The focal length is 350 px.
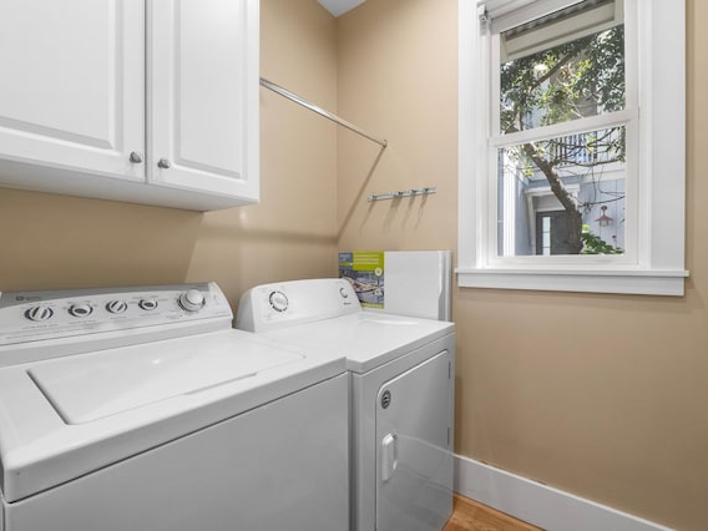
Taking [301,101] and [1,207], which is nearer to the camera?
[1,207]

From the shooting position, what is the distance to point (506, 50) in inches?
70.1

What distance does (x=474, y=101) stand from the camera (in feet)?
5.68

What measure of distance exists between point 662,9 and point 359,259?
1.58 metres

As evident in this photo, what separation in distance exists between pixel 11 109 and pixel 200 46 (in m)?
0.56

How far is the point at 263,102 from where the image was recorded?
175 centimetres

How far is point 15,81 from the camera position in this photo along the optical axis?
74 cm

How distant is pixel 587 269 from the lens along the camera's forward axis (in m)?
1.47

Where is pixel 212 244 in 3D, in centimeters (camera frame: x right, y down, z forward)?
(-65, -9, 155)

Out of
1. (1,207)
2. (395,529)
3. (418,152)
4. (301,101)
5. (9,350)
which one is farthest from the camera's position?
(418,152)

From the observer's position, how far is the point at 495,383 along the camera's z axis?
1.70m

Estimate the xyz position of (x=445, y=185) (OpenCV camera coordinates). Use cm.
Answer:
(47, -42, 182)

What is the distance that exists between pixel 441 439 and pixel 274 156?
1580 mm

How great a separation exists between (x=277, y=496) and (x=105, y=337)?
684mm

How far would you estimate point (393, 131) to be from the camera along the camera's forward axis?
2001mm

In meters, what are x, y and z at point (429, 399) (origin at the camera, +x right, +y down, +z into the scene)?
(0.29, 0.53, 1.37)

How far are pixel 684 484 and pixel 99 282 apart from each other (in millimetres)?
2240

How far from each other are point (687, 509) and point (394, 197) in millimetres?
1744

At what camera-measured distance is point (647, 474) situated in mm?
1391

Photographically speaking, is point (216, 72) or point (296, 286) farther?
point (296, 286)

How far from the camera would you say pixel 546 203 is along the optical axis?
5.51ft

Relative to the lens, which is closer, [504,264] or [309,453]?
[309,453]

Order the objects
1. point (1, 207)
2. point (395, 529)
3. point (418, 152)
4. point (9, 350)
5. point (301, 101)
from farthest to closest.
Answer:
point (418, 152) > point (301, 101) > point (395, 529) > point (1, 207) > point (9, 350)
